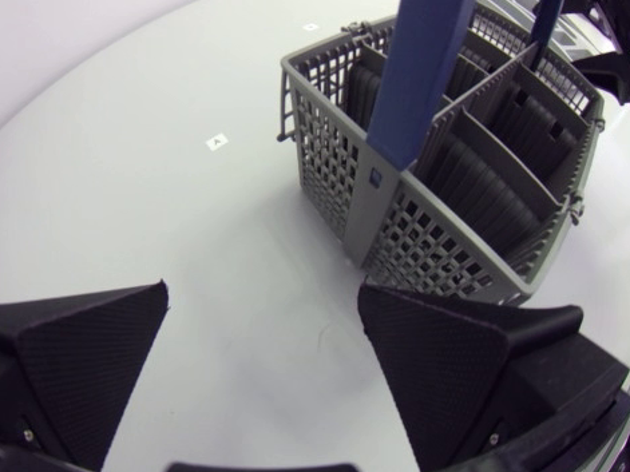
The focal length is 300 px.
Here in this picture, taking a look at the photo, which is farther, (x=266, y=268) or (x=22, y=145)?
(x=22, y=145)

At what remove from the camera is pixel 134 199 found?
234 millimetres

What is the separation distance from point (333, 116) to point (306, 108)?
2.2 centimetres

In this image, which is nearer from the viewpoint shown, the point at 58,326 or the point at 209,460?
the point at 58,326

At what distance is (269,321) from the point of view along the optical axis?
0.198 meters

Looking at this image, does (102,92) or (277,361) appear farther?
(102,92)

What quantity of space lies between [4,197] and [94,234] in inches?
8.21

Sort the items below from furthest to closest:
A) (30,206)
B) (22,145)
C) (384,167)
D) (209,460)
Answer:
(22,145)
(30,206)
(209,460)
(384,167)

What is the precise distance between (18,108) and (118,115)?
12.21 inches

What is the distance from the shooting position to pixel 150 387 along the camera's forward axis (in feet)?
0.571

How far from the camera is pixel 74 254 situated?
0.694 ft

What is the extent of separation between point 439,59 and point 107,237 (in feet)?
0.879

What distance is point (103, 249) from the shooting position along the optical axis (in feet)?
0.704

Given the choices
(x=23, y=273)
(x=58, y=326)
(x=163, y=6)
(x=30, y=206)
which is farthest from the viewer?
(x=163, y=6)

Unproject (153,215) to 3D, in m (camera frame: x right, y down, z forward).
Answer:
(-0.135, -0.016, 0.228)

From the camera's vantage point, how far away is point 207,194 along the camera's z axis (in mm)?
237

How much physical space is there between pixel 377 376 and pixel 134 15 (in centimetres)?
63.0

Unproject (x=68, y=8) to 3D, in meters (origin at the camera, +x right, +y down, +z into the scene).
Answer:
(-0.383, -0.373, 0.261)

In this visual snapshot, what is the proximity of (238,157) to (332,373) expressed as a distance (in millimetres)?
190

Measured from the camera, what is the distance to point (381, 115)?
0.096 m

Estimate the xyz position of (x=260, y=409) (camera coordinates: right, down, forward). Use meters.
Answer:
(-0.031, 0.115, 0.174)

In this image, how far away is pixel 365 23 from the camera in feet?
0.478

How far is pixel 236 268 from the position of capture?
0.697 ft
